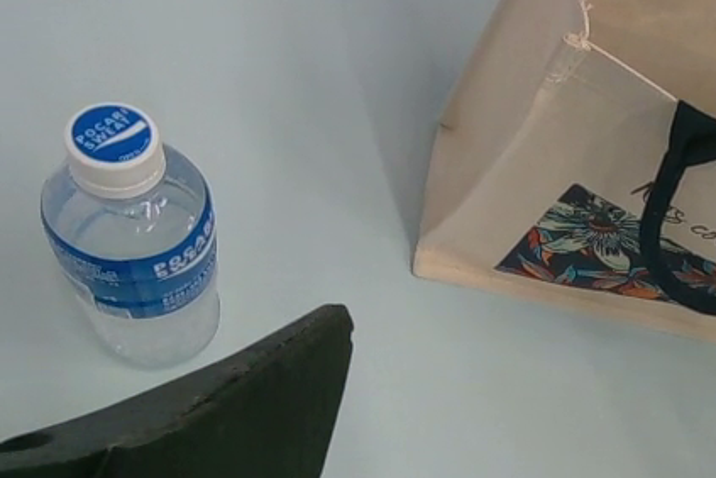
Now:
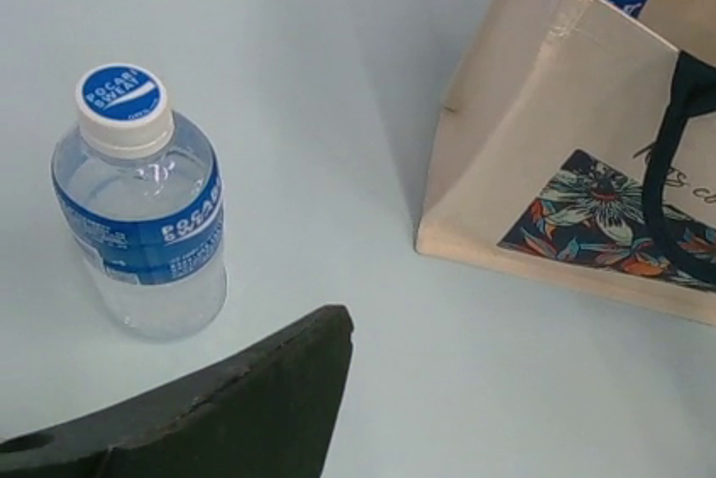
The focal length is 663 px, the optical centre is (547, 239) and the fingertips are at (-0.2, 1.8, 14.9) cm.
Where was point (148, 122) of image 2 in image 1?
[139, 163]
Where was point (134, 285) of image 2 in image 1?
[126, 319]
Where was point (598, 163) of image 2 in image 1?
[595, 197]
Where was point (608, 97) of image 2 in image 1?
[606, 138]
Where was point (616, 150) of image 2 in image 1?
[614, 186]
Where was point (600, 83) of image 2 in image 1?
[597, 124]
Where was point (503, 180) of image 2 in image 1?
[500, 210]
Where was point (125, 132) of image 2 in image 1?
[116, 173]
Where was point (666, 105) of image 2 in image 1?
[664, 151]
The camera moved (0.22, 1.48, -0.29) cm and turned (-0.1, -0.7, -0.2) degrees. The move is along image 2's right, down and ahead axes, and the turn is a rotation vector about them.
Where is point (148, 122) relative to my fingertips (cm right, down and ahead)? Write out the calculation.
Same point in image 1: (139, 163)
Lens distortion: small
Without the rotation = (139, 163) rotated by (0.1, 0.7, 0.2) degrees = (150, 161)
Parallax in y = 161 − 122 = 39 px
Pixels from centre = 161 − 239 = -78 px
Depth = (focal length × move down − pixels from centre × move ahead) / parallax = (663 × 1.48 − (-78) × (-0.29)) / 39 = (981.24 − 22.62) / 39 = 958.62 / 39 = 24.6 cm
Right of the camera ≈ -15.0 cm
Down from the camera ≈ -4.4 cm
From the fingertips = (right, down, depth) − fingertips = (-15.0, -4.4, 24.6) − (-0.2, 1.8, 14.9) = (-14.8, -6.2, 9.7) cm
Between the fingers? no
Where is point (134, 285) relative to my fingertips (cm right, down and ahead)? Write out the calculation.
Same point in image 1: (126, 319)
Lens distortion: small
Without the rotation = (126, 319) rotated by (0.1, 0.7, 0.2) degrees = (137, 316)
Parallax in y = 316 − 285 = 31 px
Pixels from centre = 316 − 239 = 77 px
Depth = (focal length × move down − pixels from centre × move ahead) / parallax = (663 × 1.48 − 77 × (-0.29)) / 31 = (981.24 − (-22.33)) / 31 = 1003.57 / 31 = 32.4 cm
Right of the camera ≈ -20.5 cm
Down from the camera ≈ 2.3 cm
From the fingertips = (right, down, depth) − fingertips = (-20.5, 2.3, 32.4) − (-0.2, 1.8, 14.9) = (-20.3, 0.5, 17.5) cm
Between the fingers? no
